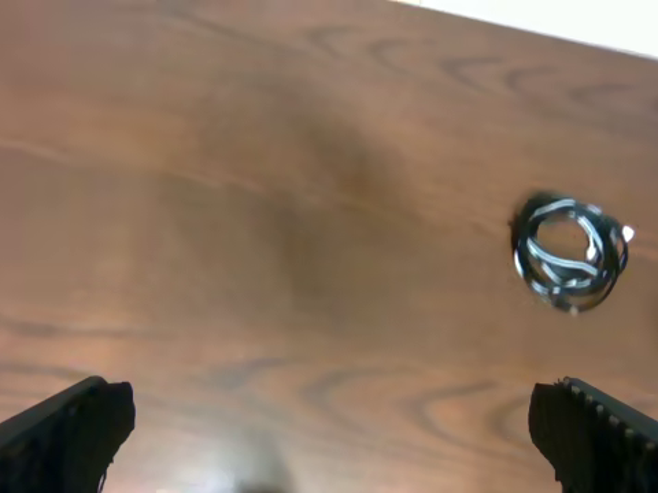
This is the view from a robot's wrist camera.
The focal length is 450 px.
Prompt: closest to cam between the spot at (394, 65) and the spot at (522, 295)?
Options: the spot at (394, 65) | the spot at (522, 295)
Response: the spot at (522, 295)

Prompt: closest to cam between the spot at (215, 141) and the spot at (291, 397)?
Options: the spot at (215, 141) | the spot at (291, 397)
Response: the spot at (291, 397)

Prompt: closest to cam between the spot at (230, 292) and the spot at (118, 47)?
Options: the spot at (230, 292) | the spot at (118, 47)
Response: the spot at (230, 292)

Prompt: Measure how far the spot at (522, 295) and the spot at (230, 292) are from each other.
Options: 51.7 cm | 76.9 cm | 34.8 cm | 114.2 cm
Response: 34.8 cm

